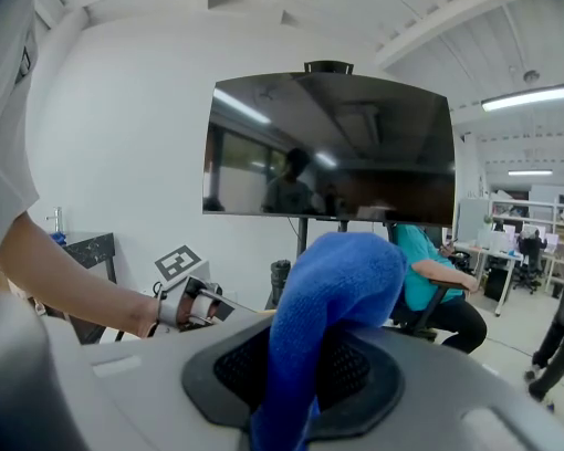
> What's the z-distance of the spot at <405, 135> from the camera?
58.3 cm from the camera.
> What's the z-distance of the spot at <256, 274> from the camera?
112.4 cm from the camera.
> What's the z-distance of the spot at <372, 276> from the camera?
7.7 cm from the camera.
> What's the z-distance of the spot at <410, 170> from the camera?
59.7 cm from the camera.
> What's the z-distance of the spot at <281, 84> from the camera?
65.4 cm from the camera.
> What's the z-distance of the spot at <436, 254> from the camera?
78.2 cm from the camera.
